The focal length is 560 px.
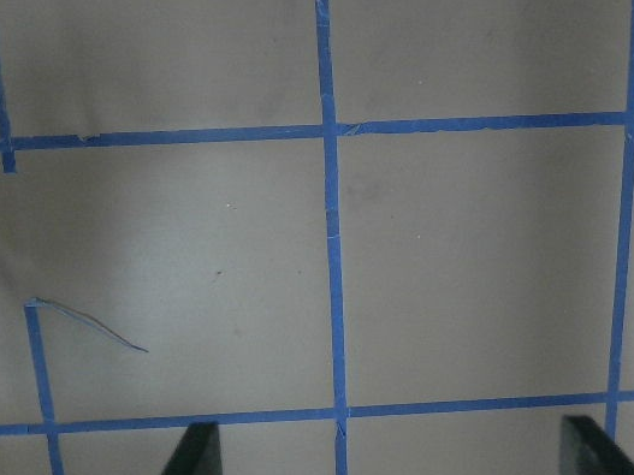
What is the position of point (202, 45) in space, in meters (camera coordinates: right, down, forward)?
(-0.085, -0.143, 0.418)

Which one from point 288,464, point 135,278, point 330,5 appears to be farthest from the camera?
point 288,464

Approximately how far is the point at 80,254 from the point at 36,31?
169mm

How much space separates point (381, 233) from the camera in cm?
45.0

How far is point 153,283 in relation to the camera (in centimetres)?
46.0

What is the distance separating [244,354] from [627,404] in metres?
0.34

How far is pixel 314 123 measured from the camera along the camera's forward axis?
0.43m

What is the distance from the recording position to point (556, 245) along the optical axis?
450 mm

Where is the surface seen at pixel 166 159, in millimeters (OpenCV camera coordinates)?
(-116, -60, 438)

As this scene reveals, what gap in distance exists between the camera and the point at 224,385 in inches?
18.89

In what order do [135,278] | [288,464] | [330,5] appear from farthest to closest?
1. [288,464]
2. [135,278]
3. [330,5]

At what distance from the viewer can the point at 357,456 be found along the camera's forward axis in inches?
19.45

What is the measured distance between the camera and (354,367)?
47.6 centimetres

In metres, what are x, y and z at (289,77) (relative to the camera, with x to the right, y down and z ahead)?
(-0.021, -0.121, 0.423)

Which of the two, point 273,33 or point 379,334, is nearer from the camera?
point 273,33

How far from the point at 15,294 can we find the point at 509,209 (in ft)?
1.32

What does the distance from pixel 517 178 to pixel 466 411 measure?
207mm

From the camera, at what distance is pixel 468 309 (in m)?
0.46

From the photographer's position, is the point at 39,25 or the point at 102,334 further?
the point at 102,334

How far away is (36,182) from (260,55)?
199 mm

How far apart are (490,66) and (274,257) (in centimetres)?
22.5

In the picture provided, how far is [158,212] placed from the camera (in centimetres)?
44.7

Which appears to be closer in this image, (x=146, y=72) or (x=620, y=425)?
(x=146, y=72)
